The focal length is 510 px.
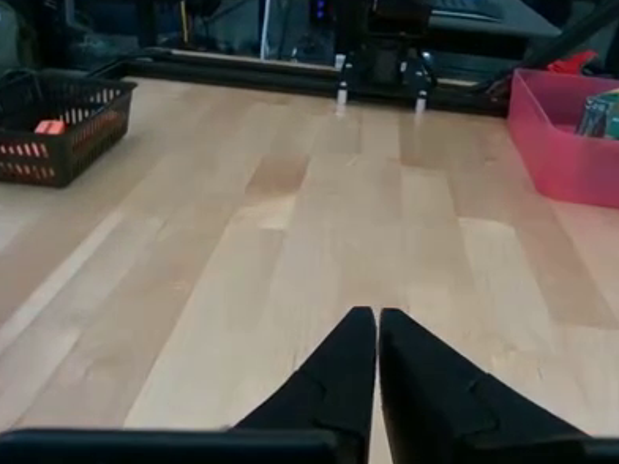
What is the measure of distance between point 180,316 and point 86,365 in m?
0.060

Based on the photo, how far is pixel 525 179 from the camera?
0.532 metres

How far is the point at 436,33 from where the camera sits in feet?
3.328

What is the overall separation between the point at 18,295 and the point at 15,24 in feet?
11.882

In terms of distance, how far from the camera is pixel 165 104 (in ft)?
2.118

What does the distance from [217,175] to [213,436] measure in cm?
46.1

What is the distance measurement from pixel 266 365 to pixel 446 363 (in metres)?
0.221

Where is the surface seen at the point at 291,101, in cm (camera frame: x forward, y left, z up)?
(69.4, 2.4, 17.5)

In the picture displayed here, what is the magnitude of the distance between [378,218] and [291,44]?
0.728m

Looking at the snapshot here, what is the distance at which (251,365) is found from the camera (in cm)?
28.5

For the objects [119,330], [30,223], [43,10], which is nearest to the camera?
[119,330]

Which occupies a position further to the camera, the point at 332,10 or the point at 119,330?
the point at 332,10

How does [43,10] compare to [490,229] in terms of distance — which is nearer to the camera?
[490,229]

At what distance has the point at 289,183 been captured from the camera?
0.480 metres

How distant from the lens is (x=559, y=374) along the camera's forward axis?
293mm

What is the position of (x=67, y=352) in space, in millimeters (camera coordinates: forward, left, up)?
(283, 133, -66)

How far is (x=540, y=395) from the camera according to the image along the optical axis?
0.915ft

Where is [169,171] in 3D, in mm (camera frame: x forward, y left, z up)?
(484, 131, 57)

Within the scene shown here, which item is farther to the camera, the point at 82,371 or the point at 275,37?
the point at 275,37

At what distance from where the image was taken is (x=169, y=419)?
25.0cm

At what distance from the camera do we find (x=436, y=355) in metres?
0.080

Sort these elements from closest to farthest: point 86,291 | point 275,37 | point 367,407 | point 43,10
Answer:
point 367,407, point 86,291, point 275,37, point 43,10
